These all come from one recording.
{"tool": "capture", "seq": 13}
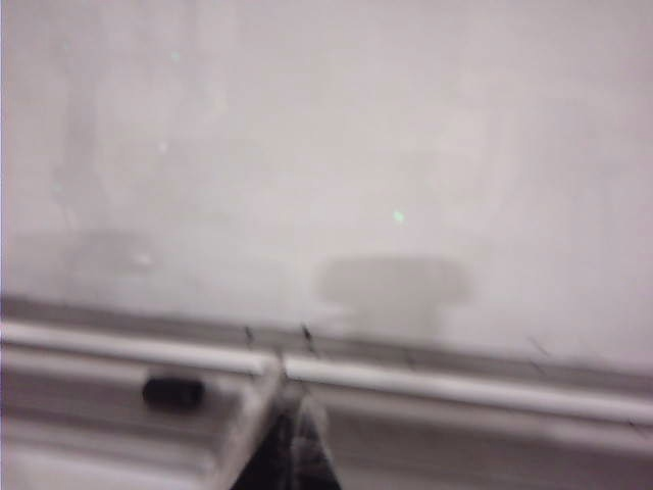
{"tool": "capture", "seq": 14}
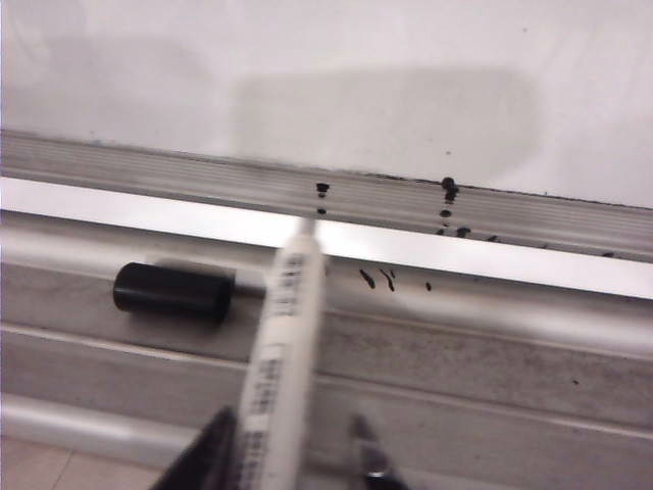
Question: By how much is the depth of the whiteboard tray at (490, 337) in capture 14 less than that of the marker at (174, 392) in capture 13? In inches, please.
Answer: 5.6 in

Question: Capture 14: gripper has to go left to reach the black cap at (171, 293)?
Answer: yes

